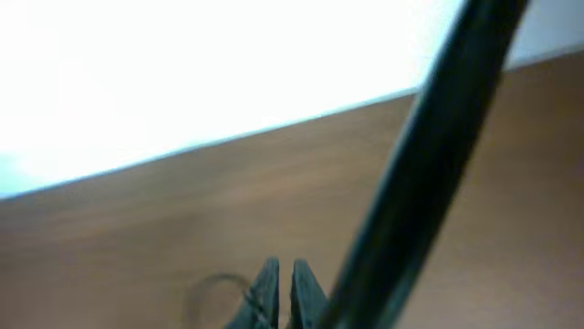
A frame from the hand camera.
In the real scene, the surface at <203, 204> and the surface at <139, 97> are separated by 23.1 cm, point to point.
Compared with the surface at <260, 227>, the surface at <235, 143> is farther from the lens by 11.2 cm.
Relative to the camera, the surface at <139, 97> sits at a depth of 52.5 cm.
